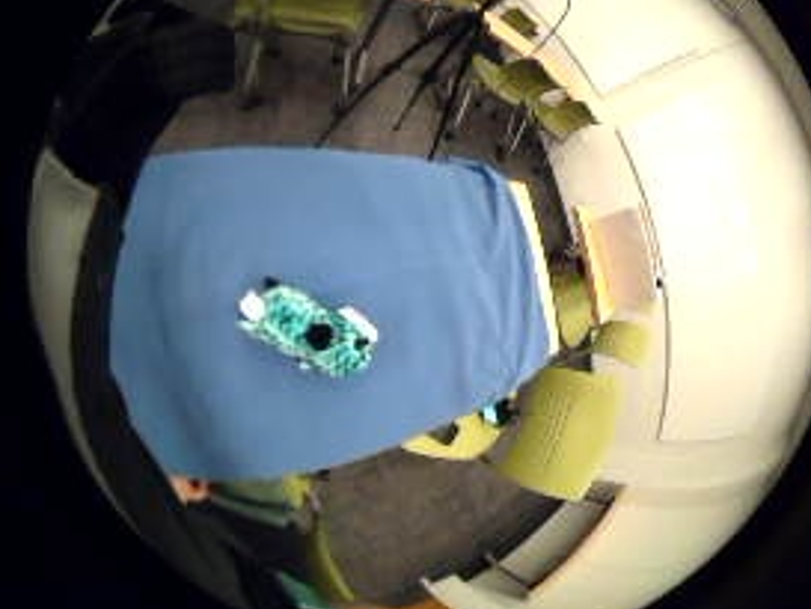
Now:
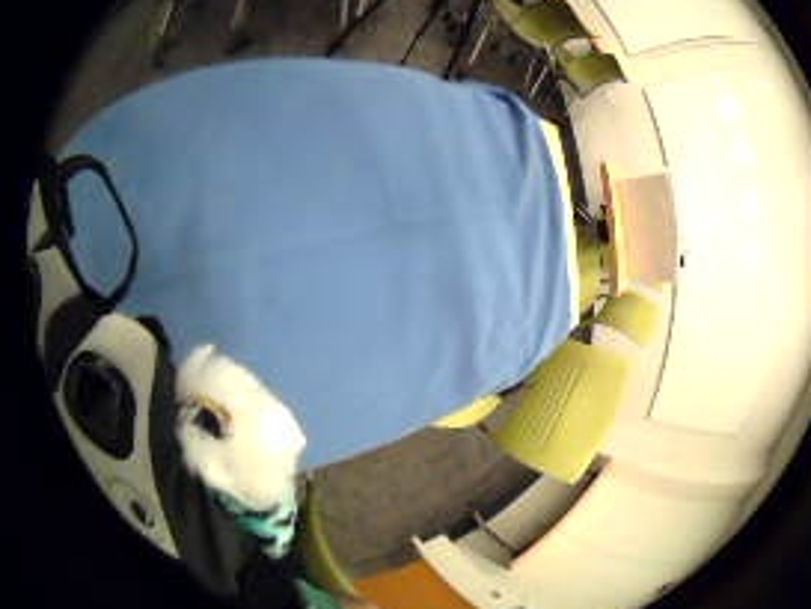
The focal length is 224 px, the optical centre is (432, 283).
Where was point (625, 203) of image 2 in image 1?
[600, 240]
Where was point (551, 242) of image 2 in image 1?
[523, 282]
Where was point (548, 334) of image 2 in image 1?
[527, 355]
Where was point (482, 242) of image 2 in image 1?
[465, 285]
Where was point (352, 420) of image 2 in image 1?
[368, 423]
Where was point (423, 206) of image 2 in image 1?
[419, 262]
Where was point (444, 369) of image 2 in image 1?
[440, 384]
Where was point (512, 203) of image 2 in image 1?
[487, 254]
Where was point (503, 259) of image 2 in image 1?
[482, 298]
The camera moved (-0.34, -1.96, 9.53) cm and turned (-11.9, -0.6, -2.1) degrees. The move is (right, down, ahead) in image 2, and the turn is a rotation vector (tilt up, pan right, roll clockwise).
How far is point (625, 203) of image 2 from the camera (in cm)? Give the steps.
Match in image 1: (600, 240)
Lens distortion: too large to triangulate
Depth by eye ≈ 67.2 cm
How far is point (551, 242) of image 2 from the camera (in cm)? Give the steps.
Match in image 1: (523, 282)
Lens distortion: too large to triangulate
Depth by eye ≈ 36.7 cm
